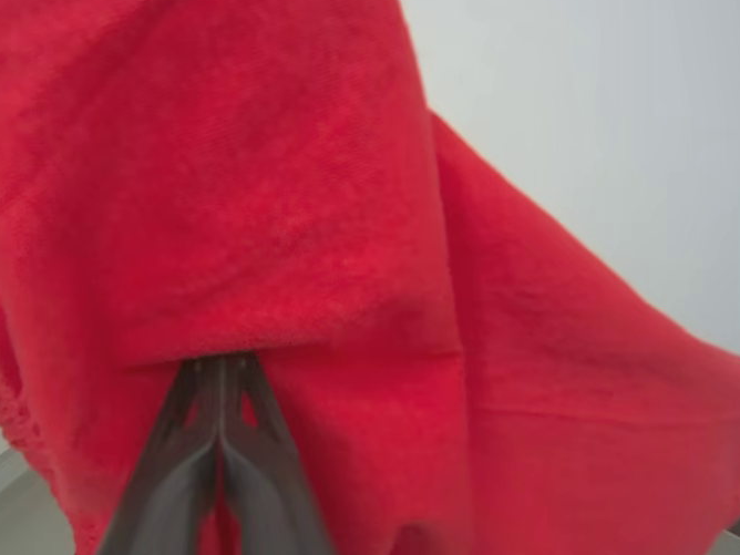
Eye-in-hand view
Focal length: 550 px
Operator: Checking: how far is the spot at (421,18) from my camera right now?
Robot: approx. 577 mm
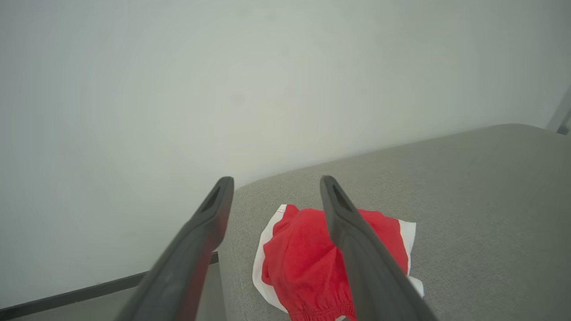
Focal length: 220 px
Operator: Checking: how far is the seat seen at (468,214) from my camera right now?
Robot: approx. 337 mm
